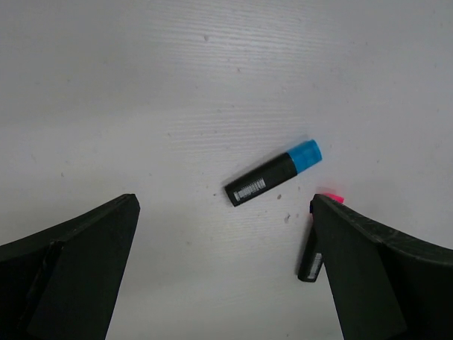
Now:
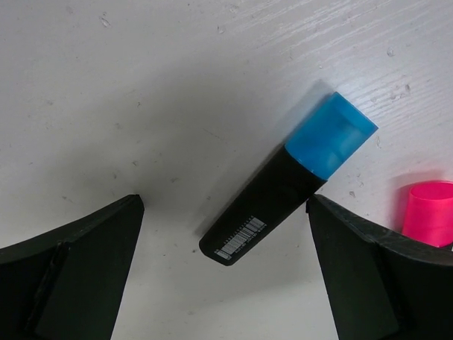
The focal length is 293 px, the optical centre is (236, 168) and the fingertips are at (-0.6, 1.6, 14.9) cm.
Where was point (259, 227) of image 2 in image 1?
[262, 186]
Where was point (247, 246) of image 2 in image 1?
[251, 195]
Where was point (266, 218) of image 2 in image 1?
[267, 182]
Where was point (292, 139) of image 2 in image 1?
[291, 151]
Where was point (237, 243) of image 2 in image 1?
[247, 191]
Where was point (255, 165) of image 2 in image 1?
[259, 157]
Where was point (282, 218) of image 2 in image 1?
[274, 185]
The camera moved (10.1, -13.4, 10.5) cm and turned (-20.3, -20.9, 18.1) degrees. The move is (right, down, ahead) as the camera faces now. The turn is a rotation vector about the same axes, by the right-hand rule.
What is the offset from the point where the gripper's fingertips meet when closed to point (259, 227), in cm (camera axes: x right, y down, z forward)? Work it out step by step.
Match in image 1: (262, 186)
Lens distortion: small
Without the rotation = (262, 186) rotated by (20.3, 20.9, -18.1) degrees = (369, 46)
Parallax in y = 46 − 227 = -181 px
Pixels from centre = 46 − 168 = -122 px
Depth = (focal length × move down − pixels from centre × move ahead) ÷ parallax = (293 × (-13.4) − (-122) × 10.5) ÷ (-181) = (-3926.2 − (-1281)) ÷ (-181) = -2645.2 ÷ (-181) = 14.6 cm
Right of the camera = (x − centre x) × depth ÷ focal length = (259 − 236) × 14.6 ÷ 293 = 1.1 cm
Down from the camera = (y − centre y) × depth ÷ focal length = (227 − 168) × 14.6 ÷ 293 = 2.9 cm
Offset = (right, down, depth) − fingertips = (1.1, 2.9, 14.6) − (-0.6, 1.6, 14.9) = (1.7, 1.3, -0.3) cm
Between the fingers? yes
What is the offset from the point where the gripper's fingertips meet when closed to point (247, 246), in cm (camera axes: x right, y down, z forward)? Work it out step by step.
Match in image 1: (251, 195)
Lens distortion: small
Without the rotation = (251, 195) rotated by (20.3, 20.9, -18.1) degrees = (358, 62)
Parallax in y = 62 − 246 = -184 px
Pixels from centre = 62 − 168 = -106 px
Depth = (focal length × move down − pixels from centre × move ahead) ÷ parallax = (293 × (-13.4) − (-106) × 10.5) ÷ (-184) = (-3926.2 − (-1113)) ÷ (-184) = -2813.2 ÷ (-184) = 15.3 cm
Right of the camera = (x − centre x) × depth ÷ focal length = (247 − 236) × 15.3 ÷ 293 = 0.6 cm
Down from the camera = (y − centre y) × depth ÷ focal length = (246 − 168) × 15.3 ÷ 293 = 4.1 cm
Offset = (right, down, depth) − fingertips = (0.6, 4.1, 15.3) − (-0.6, 1.6, 14.9) = (1.2, 2.5, 0.4) cm
Between the fingers? no
